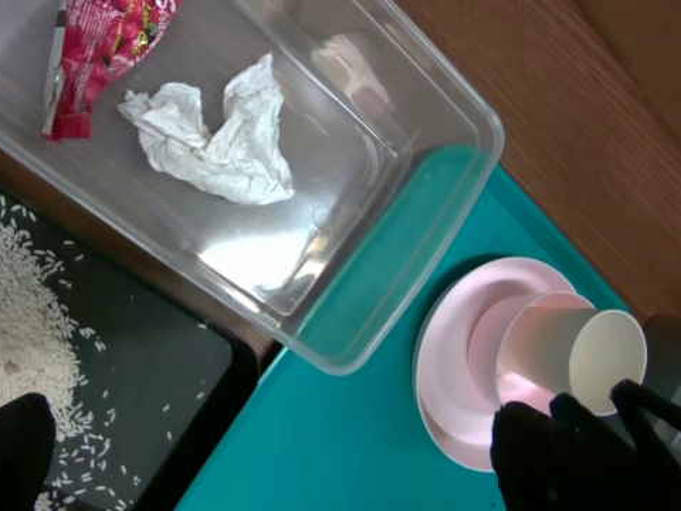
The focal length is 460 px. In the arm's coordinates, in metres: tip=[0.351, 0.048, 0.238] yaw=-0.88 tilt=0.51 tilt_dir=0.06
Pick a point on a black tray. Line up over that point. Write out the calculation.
Black tray: pixel (175, 364)
Where the gripper would land: (167, 286)
Gap right in the image ≈ 0.005 m
Gap up in the image ≈ -0.056 m
Image right, in the arm's axes = (cos(yaw), sin(yaw)) = (cos(-0.88), sin(-0.88)) = (0.637, -0.771)
Image up, in the arm's axes = (-sin(yaw), cos(yaw)) = (0.771, 0.637)
Move = gap right · image right + gap up · image up = 0.005 · (0.637, -0.771) + (-0.056) · (0.771, 0.637) = (-0.040, -0.040) m
Target = tip + move = (0.351, 0.048) + (-0.040, -0.040) = (0.311, 0.008) m
Distance to move = √((-0.040)² + (-0.040)²) = 0.057 m
Lined up already (within 0.02 m)? 0.057 ≥ 0.02, so no
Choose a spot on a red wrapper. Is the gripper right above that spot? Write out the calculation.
Red wrapper: pixel (111, 30)
Where the gripper would land: (167, 286)
Gap right in the image ≈ -0.035 m
Gap up in the image ≈ 0.161 m
Image right, in the arm's axes = (cos(yaw), sin(yaw)) = (cos(-0.88), sin(-0.88)) = (0.637, -0.771)
Image up, in the arm's axes = (-sin(yaw), cos(yaw)) = (0.771, 0.637)
Move = gap right · image right + gap up · image up = -0.035 · (0.637, -0.771) + 0.161 · (0.771, 0.637) = (0.102, 0.130) m
Target = tip + move = (0.351, 0.048) + (0.102, 0.130) = (0.453, 0.178) m
Distance to move = √(0.102² + 0.130²) = 0.165 m
Lined up (within 0.02 m)? 0.165 ≥ 0.02, so no
